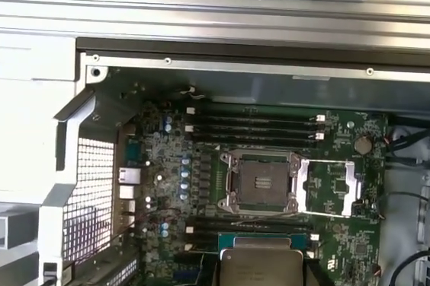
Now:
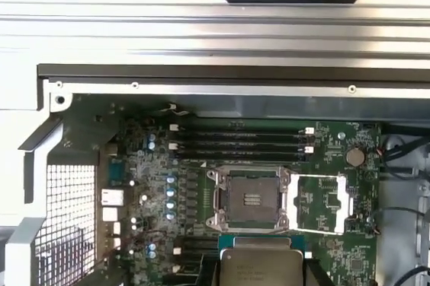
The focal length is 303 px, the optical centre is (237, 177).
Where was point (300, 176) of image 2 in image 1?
[310, 161]
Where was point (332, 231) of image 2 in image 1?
[339, 214]
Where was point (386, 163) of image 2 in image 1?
[393, 152]
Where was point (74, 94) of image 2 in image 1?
[109, 67]
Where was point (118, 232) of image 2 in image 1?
[133, 210]
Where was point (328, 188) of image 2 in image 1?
[336, 174]
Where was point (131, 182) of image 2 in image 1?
[147, 163]
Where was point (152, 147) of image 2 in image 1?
[168, 130]
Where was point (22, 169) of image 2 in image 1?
[54, 138]
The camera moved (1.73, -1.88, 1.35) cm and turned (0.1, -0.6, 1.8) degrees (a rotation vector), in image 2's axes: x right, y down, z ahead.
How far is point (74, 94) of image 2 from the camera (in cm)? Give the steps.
In image 1: (109, 67)
Lens distortion: small
Without the rotation = (109, 67) rotated by (-0.1, 0.6, -1.8) degrees = (109, 72)
Disparity in x = 109 − 74 = 35 px
Pixels from centre = 109 − 237 = -128 px
Depth = (focal length × move right − pixels from centre × move ahead) ÷ disparity = (303 × 1.73 − (-128) × 1.35) ÷ 35 = (524.19 − (-172.8)) ÷ 35 = 696.99 ÷ 35 = 19.9 cm
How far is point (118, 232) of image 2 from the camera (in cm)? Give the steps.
In image 1: (133, 210)
Lens distortion: small
Without the rotation = (133, 210) rotated by (-0.1, 0.6, -1.8) degrees = (138, 214)
Disparity in x = 138 − 118 = 20 px
Pixels from centre = 138 − 237 = -99 px
Depth = (focal length × move right − pixels from centre × move ahead) ÷ disparity = (303 × 1.73 − (-99) × 1.35) ÷ 20 = (524.19 − (-133.65)) ÷ 20 = 657.84 ÷ 20 = 32.9 cm
